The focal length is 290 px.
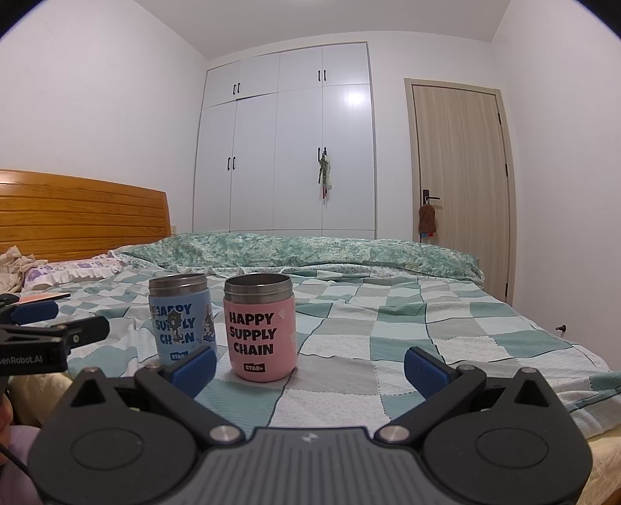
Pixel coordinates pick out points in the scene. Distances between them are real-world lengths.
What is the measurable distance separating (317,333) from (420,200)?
198.6 centimetres

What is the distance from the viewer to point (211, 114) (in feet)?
8.071

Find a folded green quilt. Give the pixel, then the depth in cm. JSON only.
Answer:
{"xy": [311, 253], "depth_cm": 118.2}

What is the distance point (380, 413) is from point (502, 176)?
247.7cm

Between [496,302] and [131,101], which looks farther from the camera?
[131,101]

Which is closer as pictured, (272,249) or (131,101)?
(272,249)

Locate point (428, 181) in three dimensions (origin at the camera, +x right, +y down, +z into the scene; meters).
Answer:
(0.925, -0.786, 2.085)

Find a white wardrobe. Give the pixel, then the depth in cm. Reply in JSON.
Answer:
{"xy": [287, 136], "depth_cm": 230.9}

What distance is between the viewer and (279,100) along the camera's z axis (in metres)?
2.281

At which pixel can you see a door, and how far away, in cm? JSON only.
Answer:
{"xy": [462, 175], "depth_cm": 200.6}

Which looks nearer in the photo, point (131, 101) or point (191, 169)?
point (131, 101)

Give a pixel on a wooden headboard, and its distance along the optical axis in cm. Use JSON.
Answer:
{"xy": [78, 214], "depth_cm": 128.4}

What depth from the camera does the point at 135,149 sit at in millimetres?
1771

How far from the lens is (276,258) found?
1208 millimetres

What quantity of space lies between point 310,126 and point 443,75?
133.4 centimetres

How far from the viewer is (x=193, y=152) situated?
2.503m

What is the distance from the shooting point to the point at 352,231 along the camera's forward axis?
2.280 metres

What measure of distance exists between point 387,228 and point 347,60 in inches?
64.90

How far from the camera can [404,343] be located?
421 mm

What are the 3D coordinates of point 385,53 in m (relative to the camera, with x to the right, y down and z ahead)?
(0.673, -2.085, 1.989)

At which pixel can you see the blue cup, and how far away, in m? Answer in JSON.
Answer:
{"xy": [181, 319], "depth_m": 0.304}

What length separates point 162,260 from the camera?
4.420ft
